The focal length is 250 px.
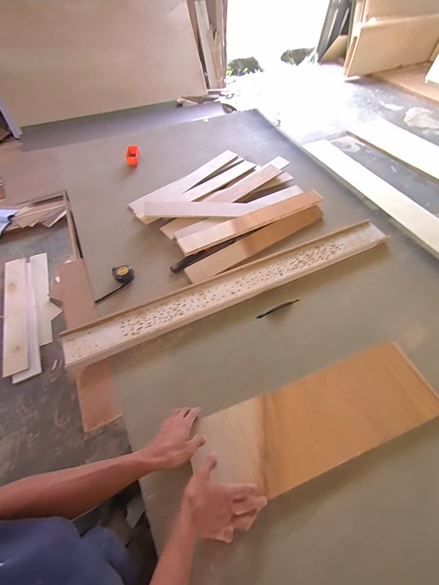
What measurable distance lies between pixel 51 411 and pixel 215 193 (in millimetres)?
1407

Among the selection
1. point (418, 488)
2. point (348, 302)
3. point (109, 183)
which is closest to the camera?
point (418, 488)

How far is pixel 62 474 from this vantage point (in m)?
0.387

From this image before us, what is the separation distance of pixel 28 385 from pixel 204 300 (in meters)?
1.308

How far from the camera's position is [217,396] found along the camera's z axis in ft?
2.113

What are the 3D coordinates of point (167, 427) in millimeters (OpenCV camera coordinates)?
(-108, 282, 518)

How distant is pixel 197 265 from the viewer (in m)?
0.848

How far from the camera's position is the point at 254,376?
675mm

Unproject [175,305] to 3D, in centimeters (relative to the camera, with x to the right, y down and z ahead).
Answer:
(-13.5, 4.1, 76.5)

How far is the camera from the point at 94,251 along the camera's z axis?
0.910 metres

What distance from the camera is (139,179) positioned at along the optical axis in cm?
114.3

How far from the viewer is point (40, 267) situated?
5.845ft

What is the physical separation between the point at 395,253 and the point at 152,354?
3.037 ft

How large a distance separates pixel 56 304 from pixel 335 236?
173.2 centimetres

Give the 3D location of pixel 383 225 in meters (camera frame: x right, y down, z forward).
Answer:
(0.674, -0.275, 1.015)

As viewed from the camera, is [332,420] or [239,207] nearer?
[332,420]

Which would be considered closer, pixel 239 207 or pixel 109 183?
pixel 239 207

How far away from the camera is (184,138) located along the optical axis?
1407 mm

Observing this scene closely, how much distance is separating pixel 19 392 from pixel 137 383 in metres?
1.201

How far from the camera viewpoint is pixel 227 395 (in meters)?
0.648

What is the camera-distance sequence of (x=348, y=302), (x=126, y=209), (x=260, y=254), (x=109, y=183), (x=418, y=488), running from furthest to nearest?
(x=109, y=183)
(x=126, y=209)
(x=260, y=254)
(x=348, y=302)
(x=418, y=488)

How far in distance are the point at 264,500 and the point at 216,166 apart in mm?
1264

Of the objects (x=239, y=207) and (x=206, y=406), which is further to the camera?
(x=239, y=207)
